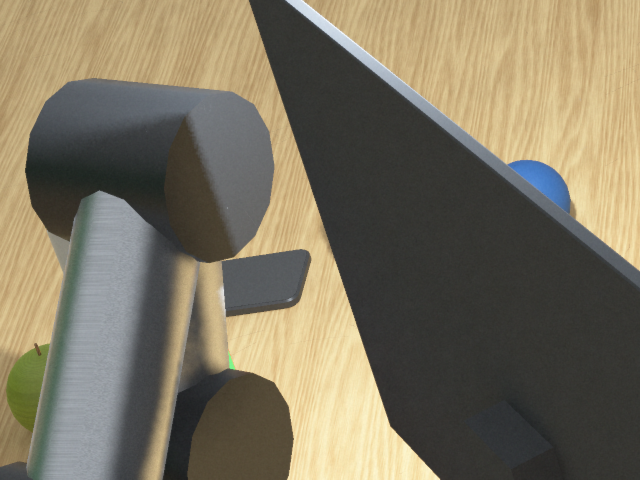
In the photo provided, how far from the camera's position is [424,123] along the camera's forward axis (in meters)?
1.311

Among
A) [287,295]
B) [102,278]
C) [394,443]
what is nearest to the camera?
[102,278]

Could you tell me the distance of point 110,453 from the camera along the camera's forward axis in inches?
61.02

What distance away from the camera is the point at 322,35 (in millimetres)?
1412

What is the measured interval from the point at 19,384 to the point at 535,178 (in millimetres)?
415

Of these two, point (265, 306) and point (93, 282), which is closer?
point (93, 282)

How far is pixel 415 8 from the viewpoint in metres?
2.427

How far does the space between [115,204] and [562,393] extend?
40.3 centimetres

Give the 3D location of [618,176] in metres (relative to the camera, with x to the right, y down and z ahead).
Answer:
(0.234, -0.050, 2.090)

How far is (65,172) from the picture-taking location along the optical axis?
5.351 ft

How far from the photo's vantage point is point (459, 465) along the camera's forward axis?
5.124 feet

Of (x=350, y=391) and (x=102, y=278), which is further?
(x=350, y=391)

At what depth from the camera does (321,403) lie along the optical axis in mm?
1944

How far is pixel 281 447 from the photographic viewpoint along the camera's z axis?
67.03 inches

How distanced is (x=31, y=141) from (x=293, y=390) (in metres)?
0.395

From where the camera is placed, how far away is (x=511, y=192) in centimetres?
123.1

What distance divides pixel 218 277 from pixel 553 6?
30.61 inches

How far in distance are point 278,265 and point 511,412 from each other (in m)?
0.732

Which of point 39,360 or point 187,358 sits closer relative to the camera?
point 187,358

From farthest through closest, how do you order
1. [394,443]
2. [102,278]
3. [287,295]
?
[287,295]
[394,443]
[102,278]

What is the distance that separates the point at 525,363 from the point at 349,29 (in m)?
1.124

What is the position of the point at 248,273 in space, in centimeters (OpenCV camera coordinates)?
(-5.7, 2.6, 210.7)

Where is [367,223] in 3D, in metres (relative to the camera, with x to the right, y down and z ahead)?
(0.027, -0.009, 1.505)
